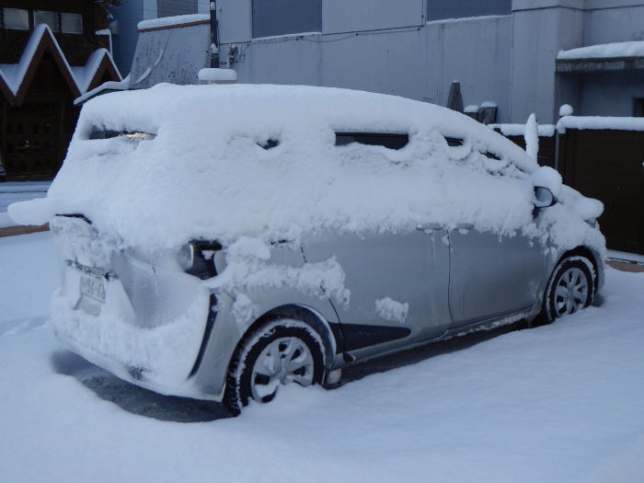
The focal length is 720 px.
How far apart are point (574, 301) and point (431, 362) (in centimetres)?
172

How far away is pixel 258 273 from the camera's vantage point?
3822 millimetres

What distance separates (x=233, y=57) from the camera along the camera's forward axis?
20.6 metres

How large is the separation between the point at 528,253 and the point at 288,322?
7.32 ft

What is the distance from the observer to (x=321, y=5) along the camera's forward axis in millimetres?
17547

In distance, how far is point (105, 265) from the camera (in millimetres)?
3982

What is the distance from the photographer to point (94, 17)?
26328 mm

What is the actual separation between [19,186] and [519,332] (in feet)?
65.6

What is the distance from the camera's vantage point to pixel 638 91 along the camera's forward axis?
36.9ft

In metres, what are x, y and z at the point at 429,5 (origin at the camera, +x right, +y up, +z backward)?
(2.21, 4.86, -14.81)

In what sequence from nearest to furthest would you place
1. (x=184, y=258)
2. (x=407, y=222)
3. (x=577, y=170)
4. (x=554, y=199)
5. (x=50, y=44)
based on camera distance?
1. (x=184, y=258)
2. (x=407, y=222)
3. (x=554, y=199)
4. (x=577, y=170)
5. (x=50, y=44)

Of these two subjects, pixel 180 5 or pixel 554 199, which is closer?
pixel 554 199

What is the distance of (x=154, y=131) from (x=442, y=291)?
215cm

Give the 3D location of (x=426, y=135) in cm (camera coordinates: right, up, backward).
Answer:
(70, 71, -479)

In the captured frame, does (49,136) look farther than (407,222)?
Yes

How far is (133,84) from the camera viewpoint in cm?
2698

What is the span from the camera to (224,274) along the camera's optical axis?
12.1 feet

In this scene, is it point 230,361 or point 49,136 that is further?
point 49,136

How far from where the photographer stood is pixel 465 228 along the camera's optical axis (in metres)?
4.88

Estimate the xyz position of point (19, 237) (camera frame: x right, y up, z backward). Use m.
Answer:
(-4.06, 0.05, -9.64)

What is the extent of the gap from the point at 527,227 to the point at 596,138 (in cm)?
410

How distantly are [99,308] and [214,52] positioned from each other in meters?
17.5

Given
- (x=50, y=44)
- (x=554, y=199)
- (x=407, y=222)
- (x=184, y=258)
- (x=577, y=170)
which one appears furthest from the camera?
(x=50, y=44)
